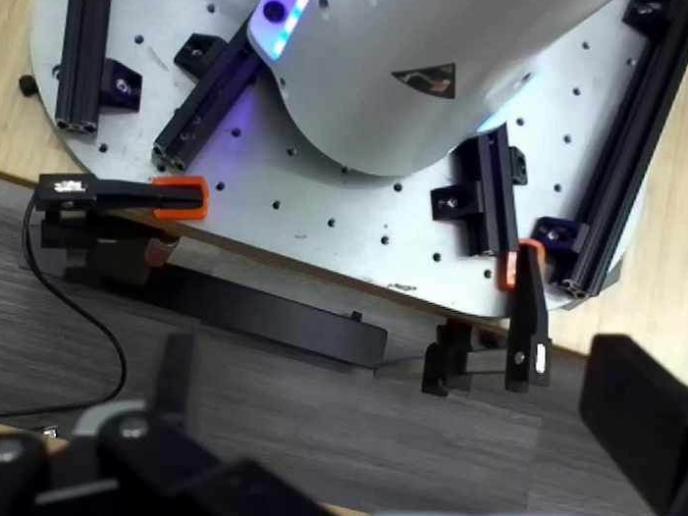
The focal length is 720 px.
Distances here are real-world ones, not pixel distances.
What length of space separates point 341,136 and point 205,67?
0.104 m

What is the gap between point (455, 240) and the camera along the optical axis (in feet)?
1.725

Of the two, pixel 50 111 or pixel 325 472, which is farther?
pixel 325 472

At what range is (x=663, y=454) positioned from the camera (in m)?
0.136

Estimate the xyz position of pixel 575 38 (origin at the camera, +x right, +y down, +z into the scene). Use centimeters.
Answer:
(17.6, -16.9, 58.9)

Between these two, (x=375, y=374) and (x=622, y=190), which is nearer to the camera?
(x=622, y=190)

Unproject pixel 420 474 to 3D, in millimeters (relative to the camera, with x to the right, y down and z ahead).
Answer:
(151, 437, 1462)

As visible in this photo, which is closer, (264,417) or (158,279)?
(158,279)

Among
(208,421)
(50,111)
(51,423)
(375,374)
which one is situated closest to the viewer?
(50,111)

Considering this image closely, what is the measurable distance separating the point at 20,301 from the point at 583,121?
1078 mm

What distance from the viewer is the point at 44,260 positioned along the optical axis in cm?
129.8

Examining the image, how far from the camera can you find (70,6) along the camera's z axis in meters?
0.453

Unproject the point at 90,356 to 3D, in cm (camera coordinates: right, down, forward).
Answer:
(-47.5, 18.5, 129.8)

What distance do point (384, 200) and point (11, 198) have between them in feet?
3.466

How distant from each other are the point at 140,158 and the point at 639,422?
0.384 m

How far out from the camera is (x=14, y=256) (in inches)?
51.39

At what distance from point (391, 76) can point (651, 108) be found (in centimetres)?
27.5

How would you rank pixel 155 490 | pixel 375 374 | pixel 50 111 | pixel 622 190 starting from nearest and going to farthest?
pixel 155 490 → pixel 50 111 → pixel 622 190 → pixel 375 374

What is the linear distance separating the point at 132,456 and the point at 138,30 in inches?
16.87

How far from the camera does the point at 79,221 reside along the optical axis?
49.5cm

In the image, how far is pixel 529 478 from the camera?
1526 millimetres

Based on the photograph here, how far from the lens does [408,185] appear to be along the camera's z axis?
521mm

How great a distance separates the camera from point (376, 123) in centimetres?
43.2
